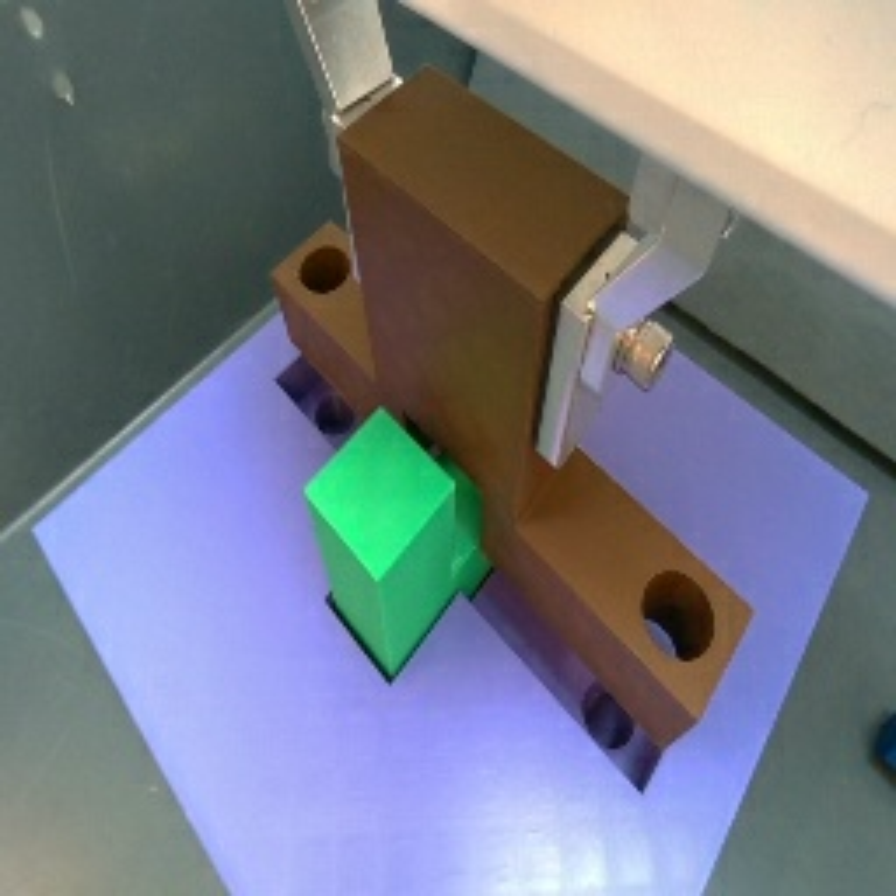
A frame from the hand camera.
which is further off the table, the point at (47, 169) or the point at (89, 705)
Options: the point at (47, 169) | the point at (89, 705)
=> the point at (47, 169)
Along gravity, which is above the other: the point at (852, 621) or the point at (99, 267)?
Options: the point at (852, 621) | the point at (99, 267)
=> the point at (99, 267)
